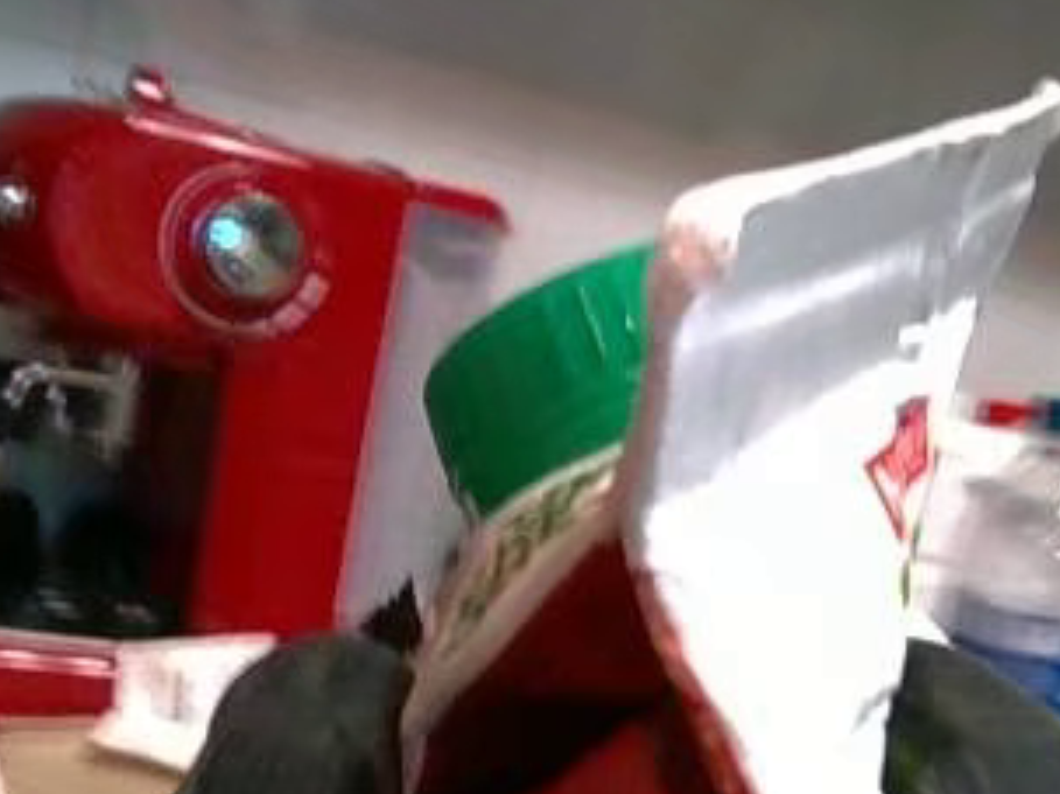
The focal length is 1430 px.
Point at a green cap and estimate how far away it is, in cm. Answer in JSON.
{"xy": [530, 390], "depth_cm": 8.2}
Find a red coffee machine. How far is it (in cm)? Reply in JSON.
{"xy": [243, 302], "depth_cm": 61.6}
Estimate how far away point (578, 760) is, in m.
0.07
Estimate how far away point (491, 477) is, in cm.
8.4
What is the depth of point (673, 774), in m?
0.07
